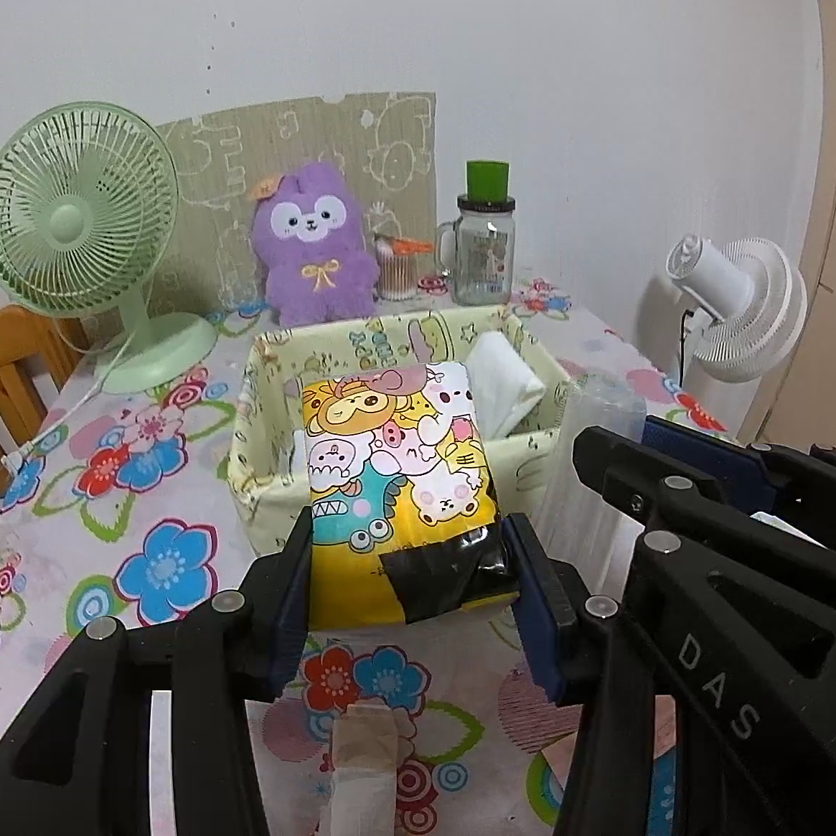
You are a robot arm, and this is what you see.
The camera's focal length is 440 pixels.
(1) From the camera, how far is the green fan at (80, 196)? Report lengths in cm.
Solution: 26.7cm
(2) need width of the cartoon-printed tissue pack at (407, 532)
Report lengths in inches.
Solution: 1.8in
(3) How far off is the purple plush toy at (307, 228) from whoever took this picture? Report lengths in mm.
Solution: 468mm
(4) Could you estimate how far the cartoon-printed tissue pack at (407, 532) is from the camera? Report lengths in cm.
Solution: 10.0cm
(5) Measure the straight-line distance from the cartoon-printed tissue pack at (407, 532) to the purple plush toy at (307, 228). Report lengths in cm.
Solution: 45.1cm
